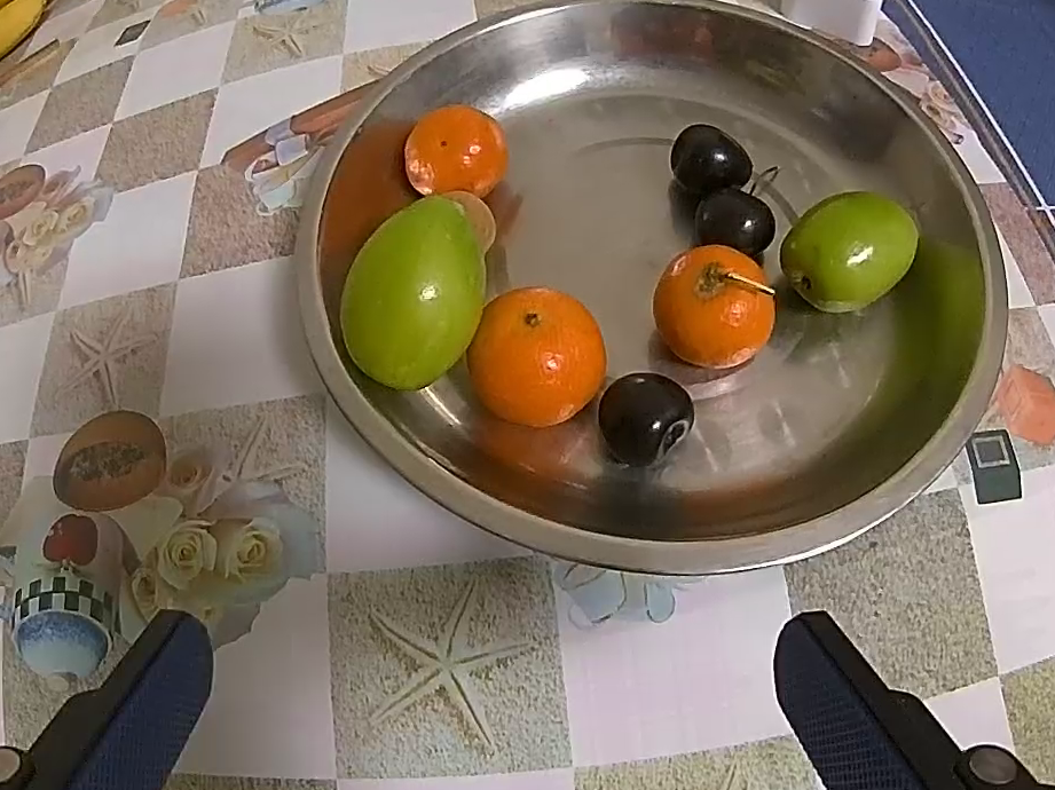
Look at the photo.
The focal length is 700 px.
Input: If the arm picks up objects in order from the right of the image to the left, which does it grab first, the dark cherry at (730, 214) or the green fruit at (411, 298)?
Output: The dark cherry
Input: Which word should not go in the gap of 'in real life, the steel bowl at (812, 442) is ___ than the green fruit at (411, 298)', bigger or smaller?
Output: Smaller
Input: To swap the places of the small dark round fruit at (647, 411) and the green fruit at (411, 298), which way in the image must the small dark round fruit at (647, 411) move, right or left?
Output: Left
Input: If the dark cherry at (730, 214) were pushed a little toward the left edge of the frame, would it get farther from the centre?
Output: No
